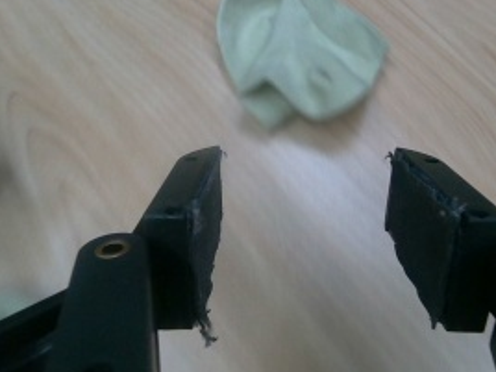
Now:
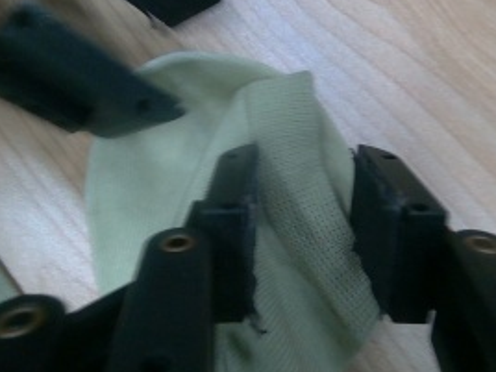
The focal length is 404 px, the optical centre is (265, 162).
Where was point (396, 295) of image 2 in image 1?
on the gripper
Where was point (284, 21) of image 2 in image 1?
[346, 200]
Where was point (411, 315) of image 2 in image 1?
on the gripper
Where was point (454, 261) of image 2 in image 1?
on the gripper
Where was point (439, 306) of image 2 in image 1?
on the gripper
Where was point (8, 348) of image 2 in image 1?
on the gripper
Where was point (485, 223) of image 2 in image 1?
out of view
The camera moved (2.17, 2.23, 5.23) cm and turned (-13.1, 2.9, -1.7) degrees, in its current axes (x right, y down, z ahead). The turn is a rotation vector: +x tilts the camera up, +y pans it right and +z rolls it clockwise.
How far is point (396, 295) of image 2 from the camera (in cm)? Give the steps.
Match in image 1: it moves with the camera, so can't triangulate
Depth ≈ 7.1 cm
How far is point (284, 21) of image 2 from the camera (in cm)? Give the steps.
Match in image 1: (346, 200)
Lens distortion: small
With the camera's turn undone = (346, 200) rotated by (13.1, -2.9, 1.7) degrees = (325, 109)
Parallax in y = 109 - 21 = 88 px
Pixels from centre = 109 - 162 = -53 px
Depth = (focal length × move down - pixels from centre × move ahead) / parallax = (404 × 2.23 - (-53) × 5.23) / 88 = (900.92 - (-277.19)) / 88 = 1178.11 / 88 = 13.4 cm
